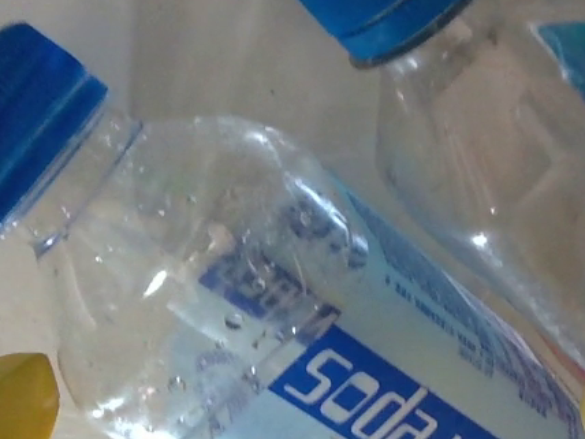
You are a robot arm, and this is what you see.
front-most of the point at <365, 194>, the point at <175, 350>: the point at <175, 350>
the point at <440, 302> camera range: 98 millimeters
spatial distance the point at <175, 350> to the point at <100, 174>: 30 millimeters
